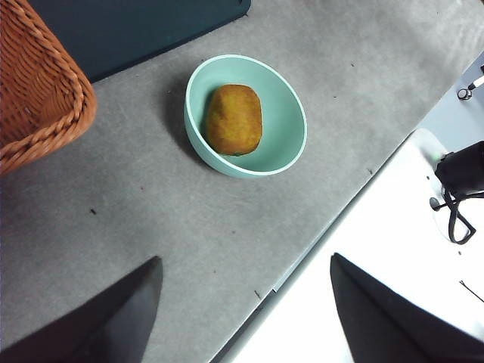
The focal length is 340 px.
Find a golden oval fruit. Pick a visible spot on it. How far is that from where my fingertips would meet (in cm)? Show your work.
Where the fingertips would meet: at (250, 264), depth ≈ 12.3 cm
Golden oval fruit: at (234, 119), depth ≈ 31.3 cm
Forward = object depth − fingertip depth = 31.3 − 12.3 = 19.0 cm
Right of the fingertips ≈ -1.3 cm
Down from the fingertips ≈ -8.6 cm
Distance = √(forward² + right² + down²) = √(19.0² + (-1.3)² + (-8.6)²) = 20.9 cm
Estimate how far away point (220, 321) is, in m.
0.293
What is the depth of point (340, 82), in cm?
46.2
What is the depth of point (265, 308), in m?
0.315
